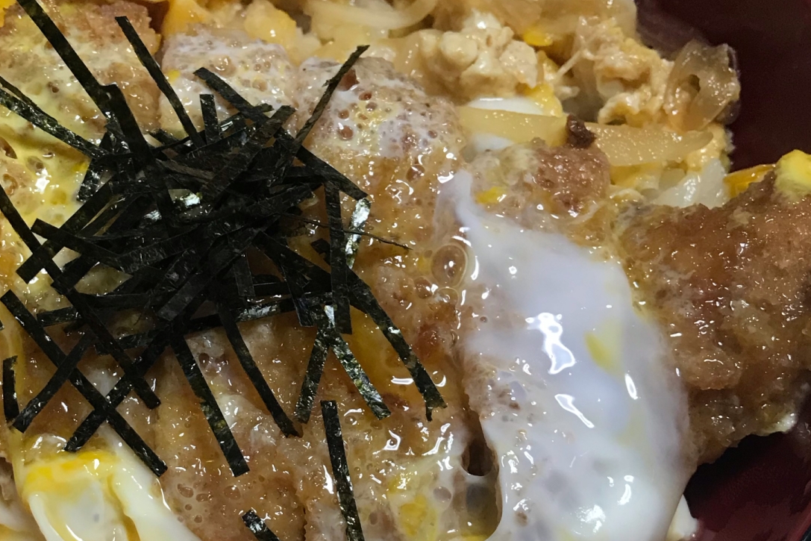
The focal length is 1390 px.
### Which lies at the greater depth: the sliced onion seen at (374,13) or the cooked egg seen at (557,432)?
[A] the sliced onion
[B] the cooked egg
[A]

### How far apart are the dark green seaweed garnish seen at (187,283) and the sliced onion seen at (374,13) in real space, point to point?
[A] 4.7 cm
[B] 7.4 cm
[B]

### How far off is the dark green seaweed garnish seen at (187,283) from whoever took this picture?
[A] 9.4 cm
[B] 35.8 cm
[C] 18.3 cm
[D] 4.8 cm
[C]

